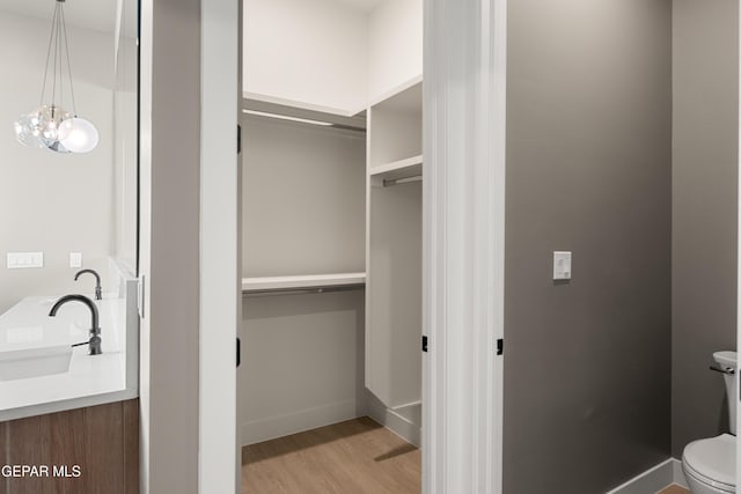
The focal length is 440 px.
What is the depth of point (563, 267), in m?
1.58
